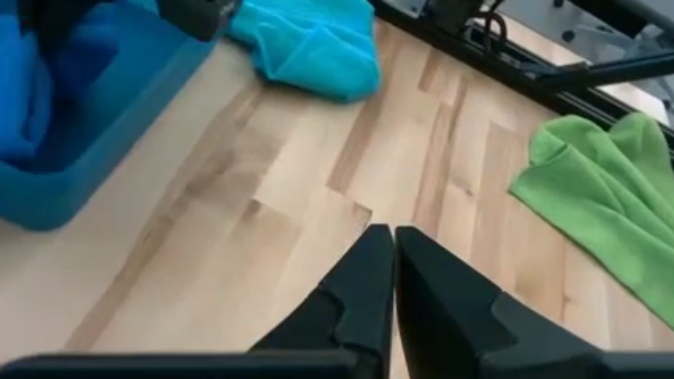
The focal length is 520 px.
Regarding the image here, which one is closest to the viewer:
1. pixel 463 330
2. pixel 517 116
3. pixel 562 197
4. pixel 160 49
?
pixel 463 330

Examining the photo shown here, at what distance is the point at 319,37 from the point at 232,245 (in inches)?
8.66

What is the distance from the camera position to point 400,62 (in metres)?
0.55

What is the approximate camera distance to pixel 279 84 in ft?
1.51

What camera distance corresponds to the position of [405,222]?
1.365 ft

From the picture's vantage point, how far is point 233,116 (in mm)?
418

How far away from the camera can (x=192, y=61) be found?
403mm

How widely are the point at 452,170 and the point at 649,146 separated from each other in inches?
11.05

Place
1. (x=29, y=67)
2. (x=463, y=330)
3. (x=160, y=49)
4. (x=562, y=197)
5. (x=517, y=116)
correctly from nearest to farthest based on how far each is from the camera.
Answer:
(x=463, y=330), (x=29, y=67), (x=160, y=49), (x=562, y=197), (x=517, y=116)

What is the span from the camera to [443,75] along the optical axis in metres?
0.57

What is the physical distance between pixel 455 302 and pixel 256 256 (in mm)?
288

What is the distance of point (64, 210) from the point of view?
0.983ft

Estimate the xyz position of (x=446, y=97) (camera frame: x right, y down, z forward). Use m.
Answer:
(0.117, -0.099, 0.544)

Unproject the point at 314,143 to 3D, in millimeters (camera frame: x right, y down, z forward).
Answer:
(-19, -39, 433)

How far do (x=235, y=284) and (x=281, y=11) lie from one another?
0.965 feet

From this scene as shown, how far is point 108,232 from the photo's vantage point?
323 mm

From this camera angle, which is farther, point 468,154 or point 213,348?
point 468,154

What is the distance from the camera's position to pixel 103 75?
1.284 ft

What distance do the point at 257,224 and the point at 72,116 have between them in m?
0.15

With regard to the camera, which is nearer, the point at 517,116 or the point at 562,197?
the point at 562,197

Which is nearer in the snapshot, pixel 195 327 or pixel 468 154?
pixel 195 327

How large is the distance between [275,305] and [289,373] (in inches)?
12.04

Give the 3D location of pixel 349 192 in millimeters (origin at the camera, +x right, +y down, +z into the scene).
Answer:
(10, 2, 413)
